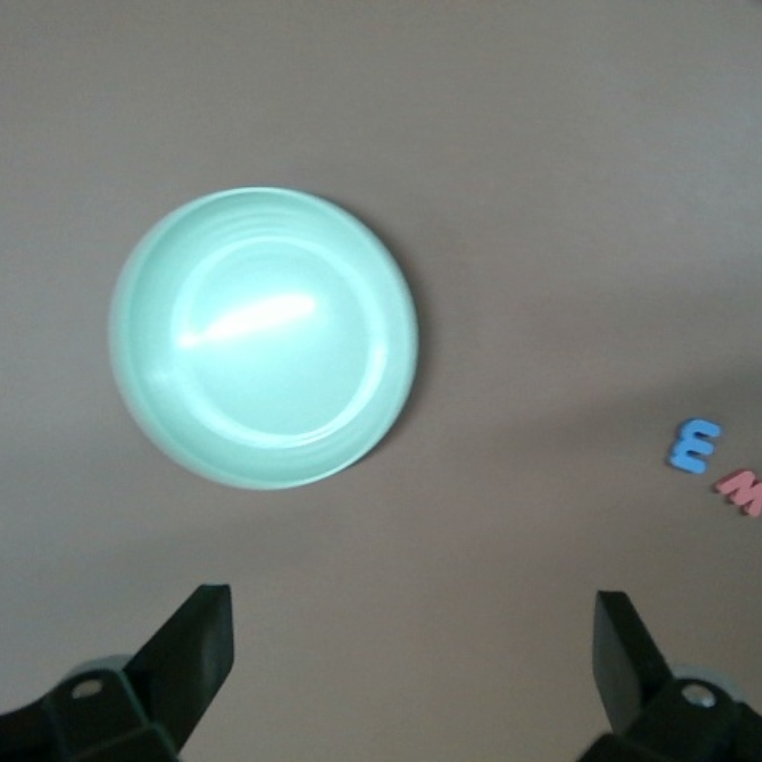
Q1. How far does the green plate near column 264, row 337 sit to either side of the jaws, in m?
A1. Close to 0.120 m to the left.

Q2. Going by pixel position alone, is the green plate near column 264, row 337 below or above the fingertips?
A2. The green plate near column 264, row 337 appears above the fingertips in the 2D image.

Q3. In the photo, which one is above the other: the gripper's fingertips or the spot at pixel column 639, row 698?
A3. In the photo, the gripper's fingertips are above the spot at pixel column 639, row 698.

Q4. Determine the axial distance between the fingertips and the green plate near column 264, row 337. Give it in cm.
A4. Around 26.8 cm to go.

